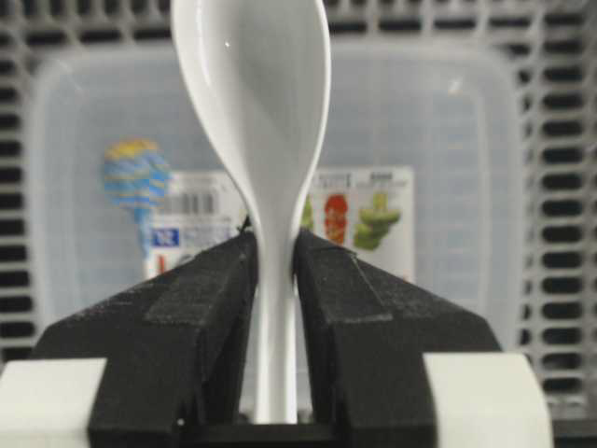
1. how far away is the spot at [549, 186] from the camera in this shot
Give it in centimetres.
33.5
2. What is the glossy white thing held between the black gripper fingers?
A white spoon
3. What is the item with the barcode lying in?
A clear plastic container
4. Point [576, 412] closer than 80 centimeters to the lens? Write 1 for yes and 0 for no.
1
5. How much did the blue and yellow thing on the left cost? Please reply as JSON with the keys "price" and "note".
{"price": null, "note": "The photo doesn't show what it cost."}
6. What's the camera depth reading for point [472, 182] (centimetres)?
25.3
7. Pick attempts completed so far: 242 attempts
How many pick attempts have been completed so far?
242 attempts
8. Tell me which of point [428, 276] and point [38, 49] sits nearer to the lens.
point [428, 276]
